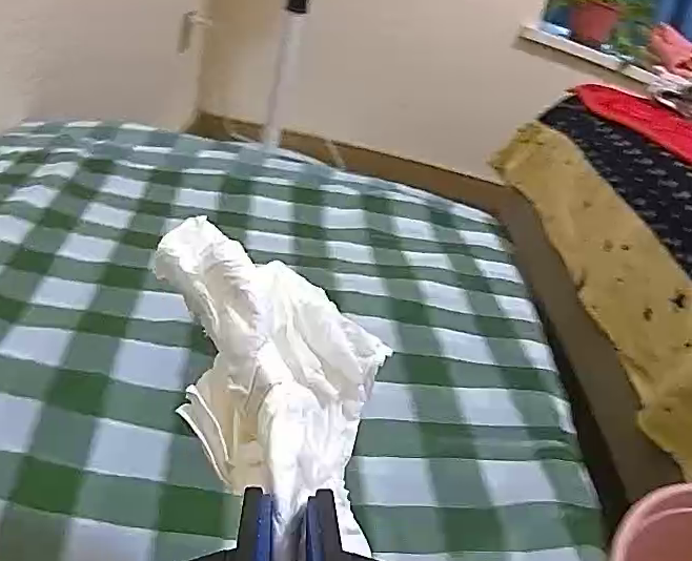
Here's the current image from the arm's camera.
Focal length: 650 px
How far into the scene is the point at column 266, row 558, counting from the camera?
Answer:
3.7 in.
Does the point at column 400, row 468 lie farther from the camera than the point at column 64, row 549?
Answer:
Yes.
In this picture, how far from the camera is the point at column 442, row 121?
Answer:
63.6 in.
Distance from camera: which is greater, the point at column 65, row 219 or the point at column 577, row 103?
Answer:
The point at column 577, row 103.
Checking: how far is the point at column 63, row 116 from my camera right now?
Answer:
28.0 in.
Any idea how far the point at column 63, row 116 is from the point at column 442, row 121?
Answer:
43.0 in.
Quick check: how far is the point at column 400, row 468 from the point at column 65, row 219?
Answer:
11.4 in.
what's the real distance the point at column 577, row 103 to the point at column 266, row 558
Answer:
44.0 in.
